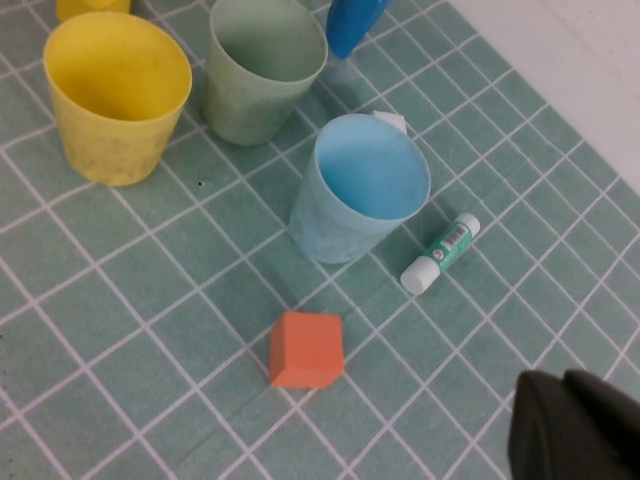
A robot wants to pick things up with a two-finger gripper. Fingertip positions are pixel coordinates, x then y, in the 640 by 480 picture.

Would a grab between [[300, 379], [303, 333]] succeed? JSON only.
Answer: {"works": false, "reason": "too_narrow"}

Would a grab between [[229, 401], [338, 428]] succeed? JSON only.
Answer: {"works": false, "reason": "misses"}

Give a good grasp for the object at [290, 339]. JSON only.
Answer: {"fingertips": [[239, 346], [351, 364]]}

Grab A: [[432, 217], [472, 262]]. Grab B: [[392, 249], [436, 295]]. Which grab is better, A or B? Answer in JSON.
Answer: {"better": "A", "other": "blocked"}

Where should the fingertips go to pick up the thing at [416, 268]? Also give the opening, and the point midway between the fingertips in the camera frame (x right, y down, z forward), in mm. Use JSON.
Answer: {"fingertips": [[428, 230], [462, 265]], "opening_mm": 37, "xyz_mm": [101, 0, 463]}

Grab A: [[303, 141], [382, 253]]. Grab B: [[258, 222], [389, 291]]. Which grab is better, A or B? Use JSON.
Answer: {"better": "A", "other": "misses"}

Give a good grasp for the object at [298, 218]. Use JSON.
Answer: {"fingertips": [[300, 146], [409, 232]]}

